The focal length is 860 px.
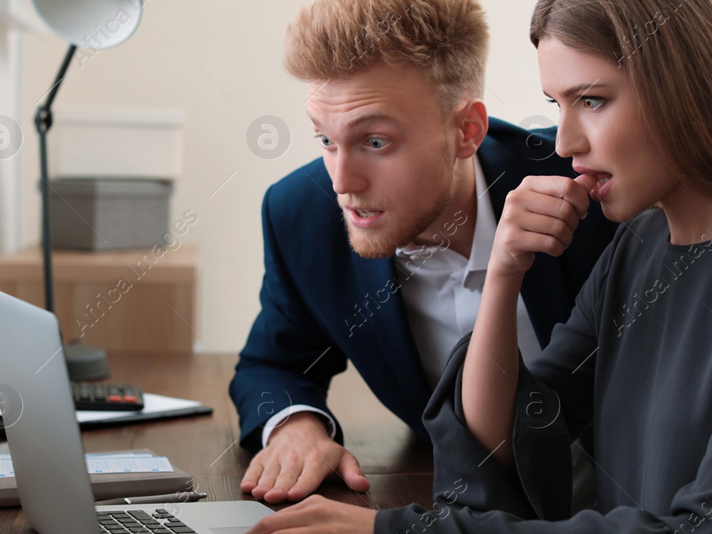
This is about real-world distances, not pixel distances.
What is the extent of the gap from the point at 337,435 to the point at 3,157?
1932 millimetres

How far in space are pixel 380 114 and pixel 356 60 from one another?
0.09 metres

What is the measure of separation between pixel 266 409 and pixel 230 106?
76.7 inches

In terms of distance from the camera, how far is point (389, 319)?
4.67 ft

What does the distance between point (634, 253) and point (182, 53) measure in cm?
225

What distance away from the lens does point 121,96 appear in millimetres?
3021

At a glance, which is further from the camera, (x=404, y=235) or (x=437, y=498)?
(x=404, y=235)

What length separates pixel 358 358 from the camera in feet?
4.78

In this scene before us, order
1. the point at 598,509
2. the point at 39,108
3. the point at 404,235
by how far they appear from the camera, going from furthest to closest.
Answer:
the point at 39,108 > the point at 404,235 > the point at 598,509

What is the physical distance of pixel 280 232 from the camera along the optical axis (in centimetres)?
155

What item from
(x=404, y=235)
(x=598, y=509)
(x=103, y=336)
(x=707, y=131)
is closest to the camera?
(x=707, y=131)

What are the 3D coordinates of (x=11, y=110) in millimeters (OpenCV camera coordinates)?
(-1110, -506, 2859)

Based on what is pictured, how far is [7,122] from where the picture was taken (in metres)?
2.76

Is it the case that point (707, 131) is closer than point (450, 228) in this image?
Yes

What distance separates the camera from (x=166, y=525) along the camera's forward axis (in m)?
0.89

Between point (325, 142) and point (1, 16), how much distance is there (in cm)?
160

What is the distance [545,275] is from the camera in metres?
1.36

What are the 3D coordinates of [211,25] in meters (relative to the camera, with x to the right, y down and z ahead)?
(-0.50, -0.83, 3.02)

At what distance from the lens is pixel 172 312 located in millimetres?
2390

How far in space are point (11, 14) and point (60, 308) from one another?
2.69 ft

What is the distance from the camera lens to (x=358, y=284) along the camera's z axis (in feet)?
4.80

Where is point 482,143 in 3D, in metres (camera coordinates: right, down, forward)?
(0.23, -0.22, 1.54)

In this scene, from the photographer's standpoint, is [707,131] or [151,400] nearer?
[707,131]
